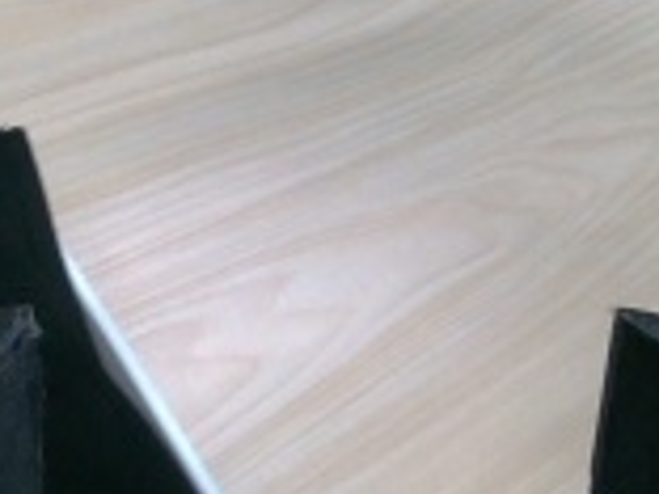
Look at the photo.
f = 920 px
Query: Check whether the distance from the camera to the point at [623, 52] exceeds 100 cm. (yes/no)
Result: No
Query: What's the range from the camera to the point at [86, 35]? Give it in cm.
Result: 37 cm
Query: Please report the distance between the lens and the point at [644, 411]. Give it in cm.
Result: 10 cm
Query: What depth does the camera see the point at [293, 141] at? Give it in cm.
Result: 36 cm
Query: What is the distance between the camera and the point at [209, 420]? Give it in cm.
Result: 28 cm
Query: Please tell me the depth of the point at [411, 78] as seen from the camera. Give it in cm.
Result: 41 cm
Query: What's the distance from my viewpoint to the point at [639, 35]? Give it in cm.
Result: 48 cm
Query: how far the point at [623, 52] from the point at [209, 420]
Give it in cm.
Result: 29 cm
